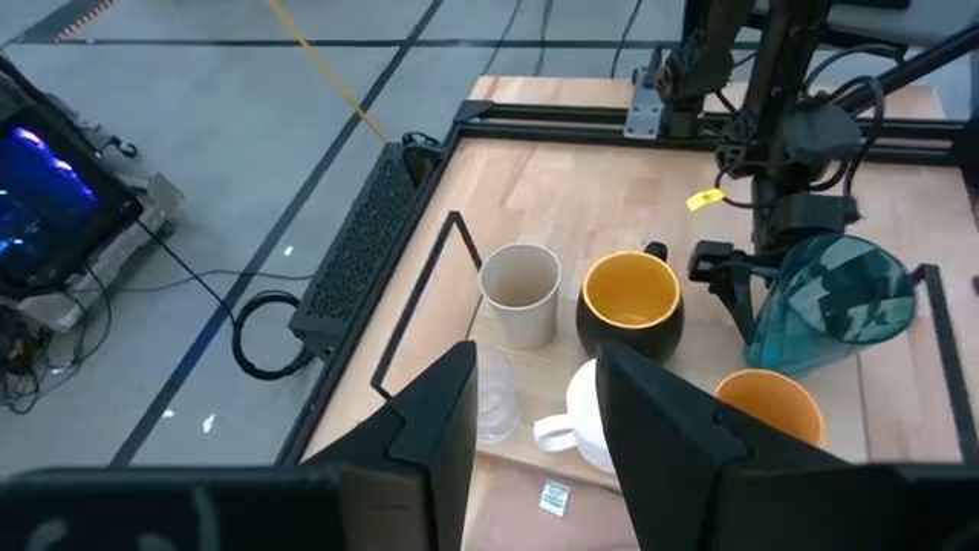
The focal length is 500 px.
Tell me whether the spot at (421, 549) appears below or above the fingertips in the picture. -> Below.
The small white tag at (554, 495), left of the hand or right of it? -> Right.
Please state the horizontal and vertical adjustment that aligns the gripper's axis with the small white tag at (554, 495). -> 5.2 centimeters to the right, 32.6 centimeters down.
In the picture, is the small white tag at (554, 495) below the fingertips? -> Yes.
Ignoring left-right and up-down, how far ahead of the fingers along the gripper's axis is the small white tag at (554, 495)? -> ~30.5 centimeters.
